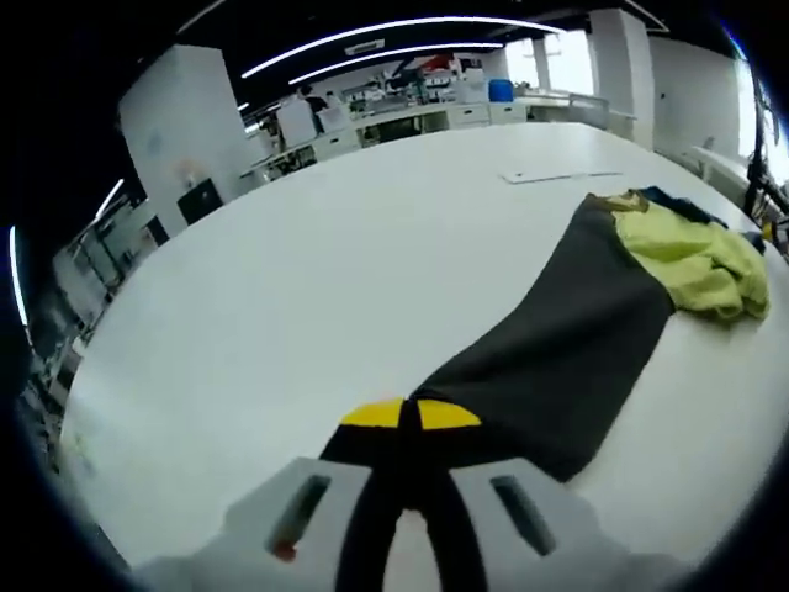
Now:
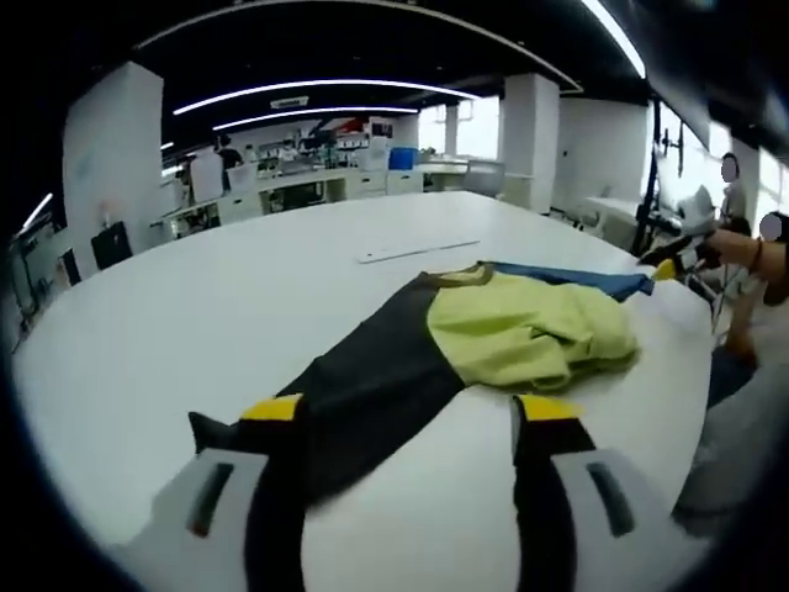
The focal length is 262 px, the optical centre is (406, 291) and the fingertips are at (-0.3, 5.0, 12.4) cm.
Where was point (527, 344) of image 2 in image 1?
[711, 273]
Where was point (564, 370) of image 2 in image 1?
[739, 302]
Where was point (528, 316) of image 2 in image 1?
[703, 246]
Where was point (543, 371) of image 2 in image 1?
[726, 301]
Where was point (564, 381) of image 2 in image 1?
[736, 313]
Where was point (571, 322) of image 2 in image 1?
[733, 258]
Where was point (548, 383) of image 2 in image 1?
[727, 312]
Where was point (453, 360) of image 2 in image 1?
[663, 281]
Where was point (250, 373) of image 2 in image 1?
[420, 303]
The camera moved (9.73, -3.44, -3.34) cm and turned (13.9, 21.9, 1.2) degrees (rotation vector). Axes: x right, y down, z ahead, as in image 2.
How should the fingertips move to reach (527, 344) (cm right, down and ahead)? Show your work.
Same point in image 1: (711, 273)
Lens distortion: too large to triangulate
Estimated depth: about 23.3 cm
Right of the camera: about 11.8 cm
Down from the camera: about 5.2 cm
Offset = (right, down, depth) - fingertips = (11.8, 5.2, 23.3) - (-0.3, 5.0, 12.4) = (12.1, 0.2, 10.9) cm
Between the fingers? no
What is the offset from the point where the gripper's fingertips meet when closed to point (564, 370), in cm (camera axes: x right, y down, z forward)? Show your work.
Same point in image 1: (739, 302)
Lens distortion: too large to triangulate
Estimated depth: about 20.3 cm
Right of the camera: about 14.7 cm
Down from the camera: about 7.4 cm
Offset = (right, down, depth) - fingertips = (14.7, 7.4, 20.3) - (-0.3, 5.0, 12.4) = (15.0, 2.4, 7.9) cm
Between the fingers? no
